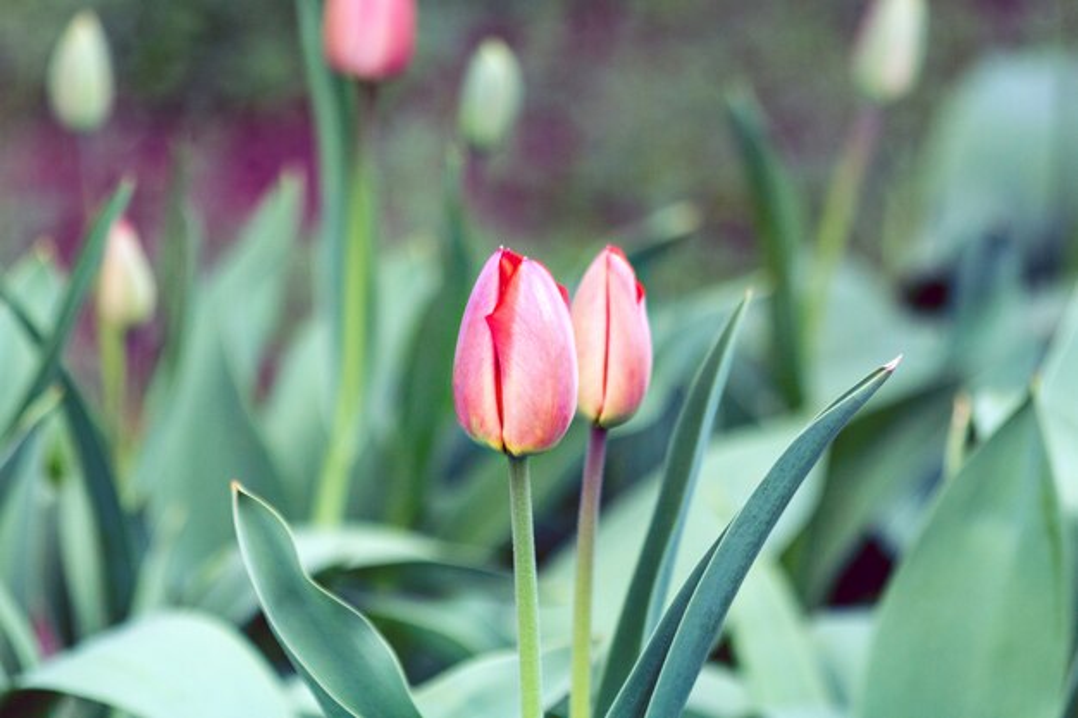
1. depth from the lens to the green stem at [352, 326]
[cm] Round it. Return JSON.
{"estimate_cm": 102}
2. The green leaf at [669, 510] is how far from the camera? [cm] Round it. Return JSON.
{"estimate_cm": 77}
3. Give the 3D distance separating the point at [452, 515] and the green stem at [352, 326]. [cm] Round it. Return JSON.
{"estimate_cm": 13}
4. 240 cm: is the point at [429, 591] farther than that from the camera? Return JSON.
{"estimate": false}
